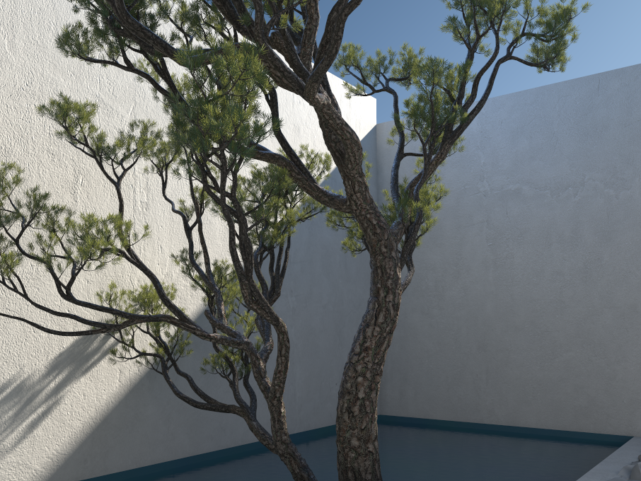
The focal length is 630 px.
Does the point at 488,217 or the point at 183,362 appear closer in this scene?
the point at 183,362

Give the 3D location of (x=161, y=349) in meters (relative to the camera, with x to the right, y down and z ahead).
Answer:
(-0.83, 0.57, 3.25)

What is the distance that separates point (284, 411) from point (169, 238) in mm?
1620

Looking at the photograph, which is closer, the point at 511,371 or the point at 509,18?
the point at 509,18

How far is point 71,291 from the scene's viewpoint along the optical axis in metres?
3.32

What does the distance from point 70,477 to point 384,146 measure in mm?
4012

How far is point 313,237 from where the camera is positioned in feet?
16.8

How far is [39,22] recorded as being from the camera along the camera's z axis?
3338 mm

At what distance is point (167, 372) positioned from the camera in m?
3.25

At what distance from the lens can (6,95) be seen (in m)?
3.15

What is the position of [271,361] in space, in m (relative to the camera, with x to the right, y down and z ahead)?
(-0.36, 0.89, 4.55)

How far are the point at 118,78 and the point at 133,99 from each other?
14cm

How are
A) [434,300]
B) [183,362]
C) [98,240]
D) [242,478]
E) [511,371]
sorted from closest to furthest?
[98,240] → [242,478] → [183,362] → [511,371] → [434,300]

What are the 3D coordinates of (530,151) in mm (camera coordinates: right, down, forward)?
(1714, -722, 5172)

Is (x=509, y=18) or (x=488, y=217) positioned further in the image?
(x=488, y=217)

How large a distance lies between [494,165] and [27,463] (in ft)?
13.5

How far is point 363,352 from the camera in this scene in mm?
2398

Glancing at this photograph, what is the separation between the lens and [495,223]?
5.27 m

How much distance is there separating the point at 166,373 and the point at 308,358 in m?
1.86

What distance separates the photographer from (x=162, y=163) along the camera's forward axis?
137 inches

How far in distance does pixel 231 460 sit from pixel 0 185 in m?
2.18

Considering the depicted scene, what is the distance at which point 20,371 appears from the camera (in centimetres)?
305

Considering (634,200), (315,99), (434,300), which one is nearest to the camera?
(315,99)
